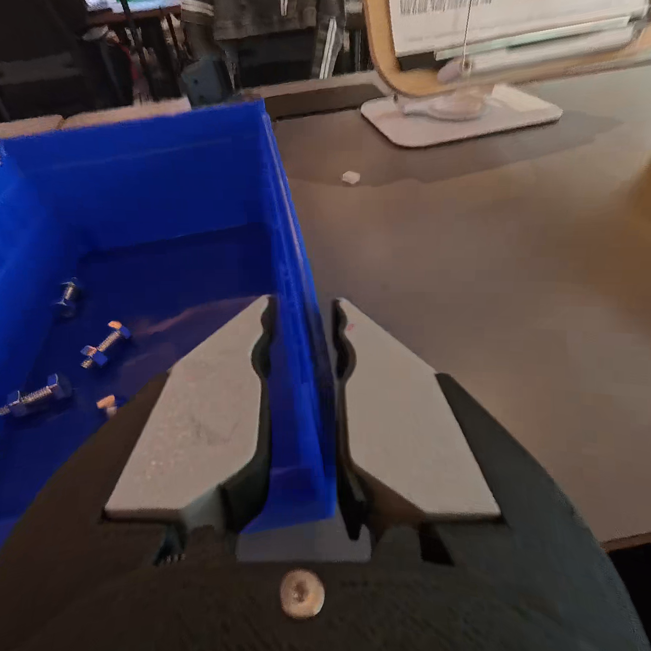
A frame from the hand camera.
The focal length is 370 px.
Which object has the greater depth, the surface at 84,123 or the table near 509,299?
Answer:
surface at 84,123
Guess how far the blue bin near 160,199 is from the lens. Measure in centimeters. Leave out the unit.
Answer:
33
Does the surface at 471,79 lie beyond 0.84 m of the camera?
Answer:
nope
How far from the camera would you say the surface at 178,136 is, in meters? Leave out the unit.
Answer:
0.30
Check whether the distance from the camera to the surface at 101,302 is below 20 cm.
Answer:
nope
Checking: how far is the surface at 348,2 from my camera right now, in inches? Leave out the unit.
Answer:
62
